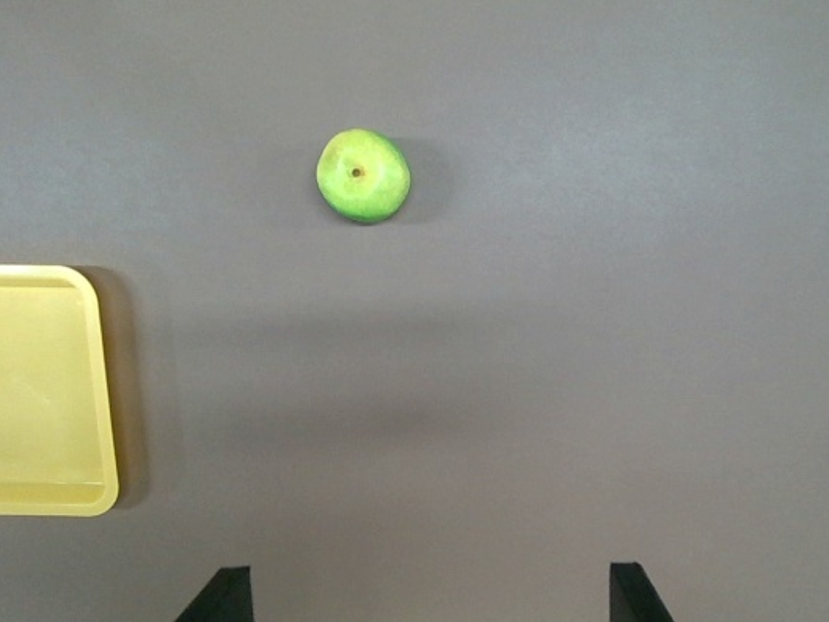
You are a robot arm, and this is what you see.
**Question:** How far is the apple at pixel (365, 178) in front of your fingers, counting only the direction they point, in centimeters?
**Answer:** I'd say 38.2 cm.

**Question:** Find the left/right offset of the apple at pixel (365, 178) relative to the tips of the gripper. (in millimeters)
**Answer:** From here, 77 mm left.

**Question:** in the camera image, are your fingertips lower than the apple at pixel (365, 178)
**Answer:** Yes.

